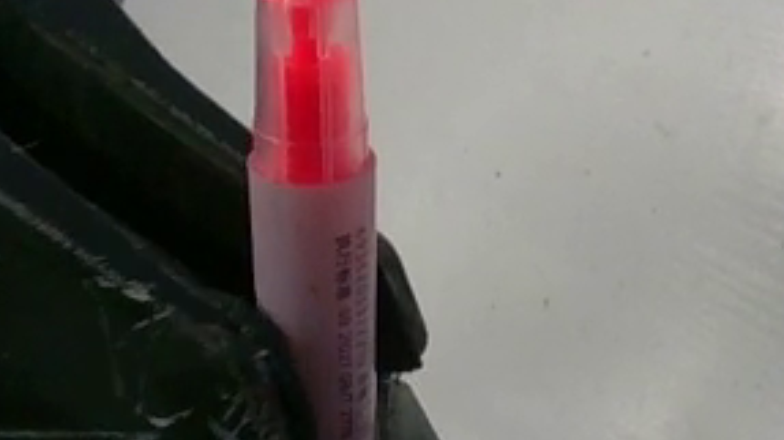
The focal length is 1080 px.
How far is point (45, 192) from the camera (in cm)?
10.6
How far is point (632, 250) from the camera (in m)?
0.384
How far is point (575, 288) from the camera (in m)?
0.399
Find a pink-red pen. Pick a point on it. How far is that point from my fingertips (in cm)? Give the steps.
Where the fingertips would meet: pixel (332, 403), depth ≈ 14.9 cm
Pink-red pen: pixel (310, 168), depth ≈ 8.8 cm
Ahead = object depth - fingertip depth = 8.8 - 14.9 = -6.1 cm
Right of the fingertips ≈ 0.0 cm
Down from the fingertips ≈ -2.7 cm
Distance = √(ahead² + right² + down²) = √((-6.1)² + 0.0² + (-2.7)²) = 6.7 cm
